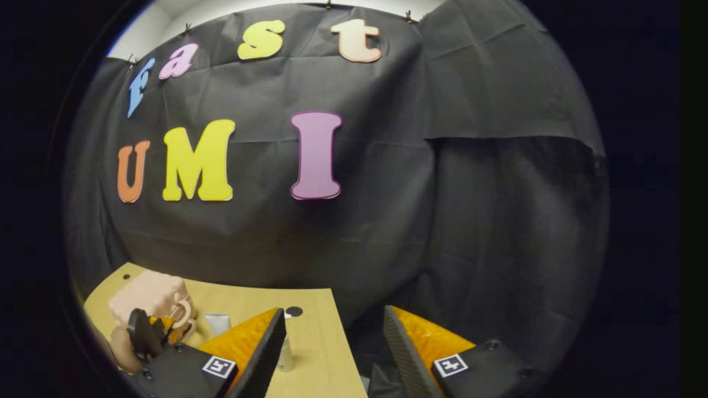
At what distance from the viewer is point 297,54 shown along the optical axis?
714 millimetres

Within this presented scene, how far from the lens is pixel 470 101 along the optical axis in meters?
0.67

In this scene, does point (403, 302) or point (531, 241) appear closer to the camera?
point (531, 241)

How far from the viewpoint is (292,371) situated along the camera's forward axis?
15.44 inches

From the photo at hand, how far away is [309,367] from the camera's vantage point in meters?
0.41

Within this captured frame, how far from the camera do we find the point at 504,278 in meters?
0.57

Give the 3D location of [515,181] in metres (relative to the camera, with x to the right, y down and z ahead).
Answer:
(0.467, -0.073, 0.566)

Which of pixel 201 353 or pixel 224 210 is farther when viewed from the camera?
pixel 224 210

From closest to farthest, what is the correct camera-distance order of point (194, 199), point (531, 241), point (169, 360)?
point (169, 360) → point (531, 241) → point (194, 199)

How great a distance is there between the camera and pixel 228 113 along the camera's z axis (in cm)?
68.5

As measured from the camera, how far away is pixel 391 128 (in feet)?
2.69

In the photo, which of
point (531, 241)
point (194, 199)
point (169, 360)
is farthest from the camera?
point (194, 199)

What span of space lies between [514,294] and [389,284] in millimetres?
487

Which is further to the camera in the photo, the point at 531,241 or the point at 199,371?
the point at 531,241

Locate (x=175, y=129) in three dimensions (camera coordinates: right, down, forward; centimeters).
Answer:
(-63.2, -31.8, 64.4)

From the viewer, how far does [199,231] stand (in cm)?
69.0

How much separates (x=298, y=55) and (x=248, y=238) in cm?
78.3

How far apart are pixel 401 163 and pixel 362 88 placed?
337 millimetres

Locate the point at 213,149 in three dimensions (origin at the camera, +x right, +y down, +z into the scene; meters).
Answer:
(-0.466, -0.207, 0.683)

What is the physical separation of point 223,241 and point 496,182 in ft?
3.02

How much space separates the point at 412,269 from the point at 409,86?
32.45 inches

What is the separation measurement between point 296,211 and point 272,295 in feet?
1.16

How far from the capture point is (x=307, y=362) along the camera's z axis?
431 mm
